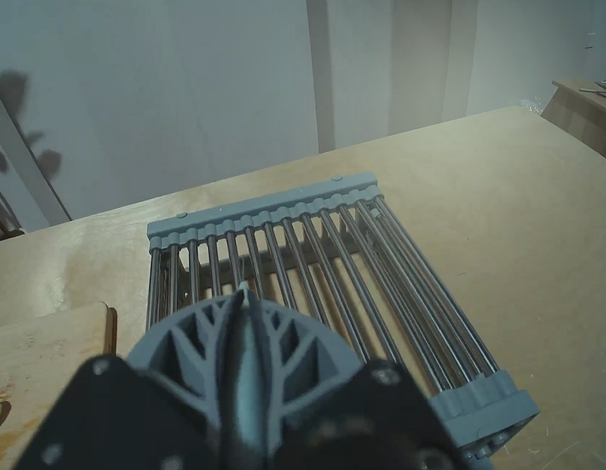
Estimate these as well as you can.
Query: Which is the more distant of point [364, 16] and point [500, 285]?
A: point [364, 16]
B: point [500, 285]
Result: A
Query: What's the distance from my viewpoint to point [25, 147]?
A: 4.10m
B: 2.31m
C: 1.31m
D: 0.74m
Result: C
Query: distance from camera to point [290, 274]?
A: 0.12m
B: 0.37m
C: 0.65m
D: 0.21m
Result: B
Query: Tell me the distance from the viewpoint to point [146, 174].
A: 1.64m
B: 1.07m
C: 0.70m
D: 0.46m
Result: A
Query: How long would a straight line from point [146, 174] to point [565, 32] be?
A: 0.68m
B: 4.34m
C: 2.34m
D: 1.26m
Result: C
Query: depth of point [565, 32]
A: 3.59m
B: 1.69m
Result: B
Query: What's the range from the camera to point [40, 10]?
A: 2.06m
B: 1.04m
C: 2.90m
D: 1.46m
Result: B
